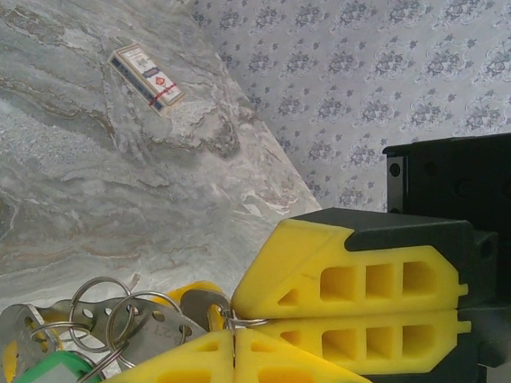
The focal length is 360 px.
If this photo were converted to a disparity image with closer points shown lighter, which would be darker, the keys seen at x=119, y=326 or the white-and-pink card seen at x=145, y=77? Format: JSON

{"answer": "the white-and-pink card"}

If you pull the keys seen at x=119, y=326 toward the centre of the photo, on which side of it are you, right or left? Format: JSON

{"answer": "right"}

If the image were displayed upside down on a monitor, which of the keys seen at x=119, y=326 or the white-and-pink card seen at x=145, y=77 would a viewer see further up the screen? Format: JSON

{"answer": "the keys"}

